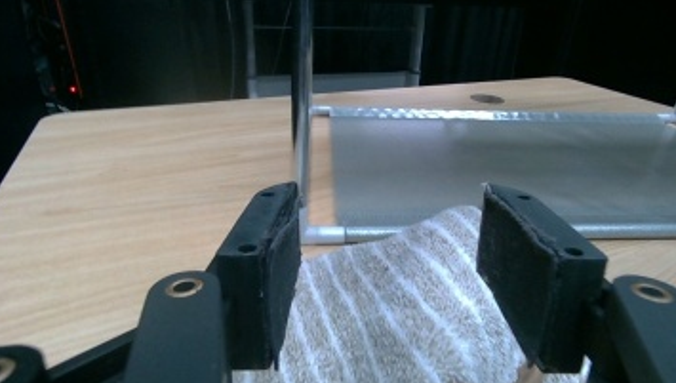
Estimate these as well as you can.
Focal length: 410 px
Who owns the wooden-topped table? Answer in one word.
Unknown
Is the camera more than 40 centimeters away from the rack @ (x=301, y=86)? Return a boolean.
false
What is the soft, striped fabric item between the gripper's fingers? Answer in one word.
Towel
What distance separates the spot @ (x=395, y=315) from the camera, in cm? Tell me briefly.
Close to 18.7 centimeters.
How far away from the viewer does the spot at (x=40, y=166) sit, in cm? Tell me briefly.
Around 35.1 centimeters.
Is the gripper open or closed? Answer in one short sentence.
The gripper is open.
